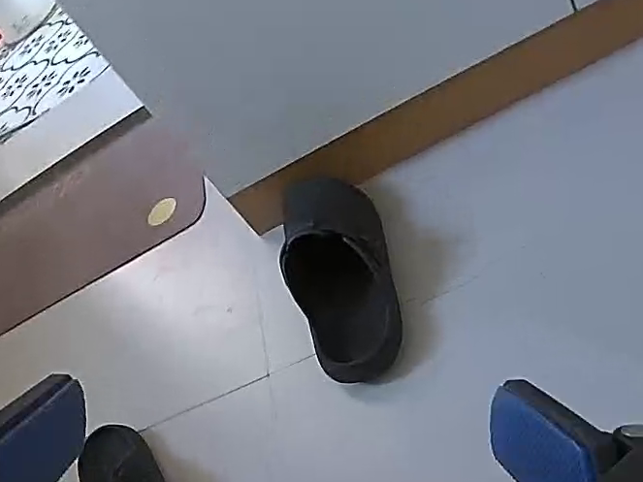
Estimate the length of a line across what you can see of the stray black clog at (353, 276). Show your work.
Actual size ≈ 11.0 cm
Opposite edges: (289, 290), (392, 268)
Apparent size = √((392 - 289)² + (290 - 268)²) = 105 px
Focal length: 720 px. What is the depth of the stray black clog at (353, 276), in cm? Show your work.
Depth = focal length · actual size / apparent size = 720 · 11.0 / 105 = 75.4 cm
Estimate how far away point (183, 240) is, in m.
1.04
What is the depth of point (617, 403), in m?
0.56
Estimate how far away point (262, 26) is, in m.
0.74
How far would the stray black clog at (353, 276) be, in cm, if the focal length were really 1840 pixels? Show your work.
Depth = focal length · actual size / apparent size = 1840 · 11.0 / 105 = 192.8 cm
